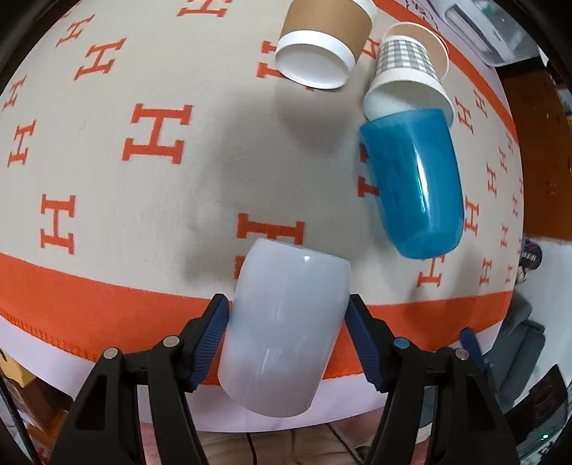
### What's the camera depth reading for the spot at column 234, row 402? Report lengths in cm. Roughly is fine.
15

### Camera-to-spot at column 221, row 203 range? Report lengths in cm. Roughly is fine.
14

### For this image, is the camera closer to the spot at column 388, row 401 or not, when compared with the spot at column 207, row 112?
Yes.

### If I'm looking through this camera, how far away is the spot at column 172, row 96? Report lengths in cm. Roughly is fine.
12

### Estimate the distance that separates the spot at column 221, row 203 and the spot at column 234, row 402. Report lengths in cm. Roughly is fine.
17

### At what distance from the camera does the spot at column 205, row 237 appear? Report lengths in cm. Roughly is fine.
14

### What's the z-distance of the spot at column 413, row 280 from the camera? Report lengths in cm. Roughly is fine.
19

